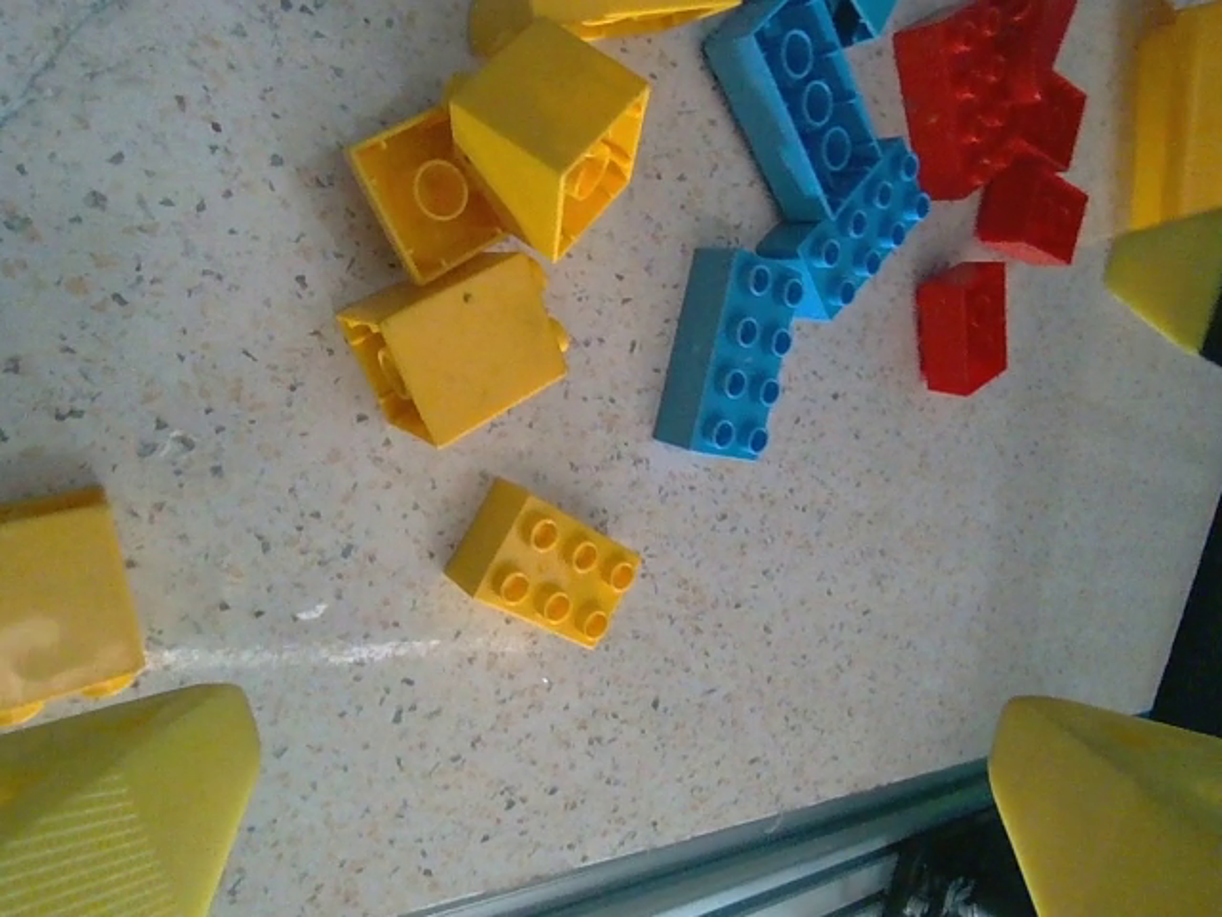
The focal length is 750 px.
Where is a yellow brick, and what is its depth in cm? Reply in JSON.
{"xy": [545, 123], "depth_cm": 14.8}
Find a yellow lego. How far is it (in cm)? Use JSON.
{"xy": [537, 564], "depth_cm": 20.5}
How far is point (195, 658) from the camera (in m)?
0.176
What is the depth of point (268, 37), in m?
0.157
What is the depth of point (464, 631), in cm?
21.9
